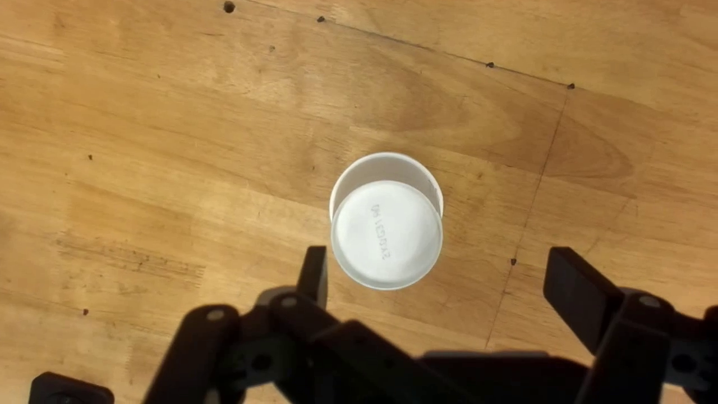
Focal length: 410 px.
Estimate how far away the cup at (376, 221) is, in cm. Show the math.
True size ≈ 6.5 cm
Edge pixels: (331, 221), (441, 221)
Size in the image = 441 − 331 = 110 px
Distance = focal length × true size ÷ size in the image = 410 × 6.5 ÷ 110 = 24.2 cm
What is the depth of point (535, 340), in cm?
36.6
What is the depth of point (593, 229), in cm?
35.1
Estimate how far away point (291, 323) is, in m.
0.105
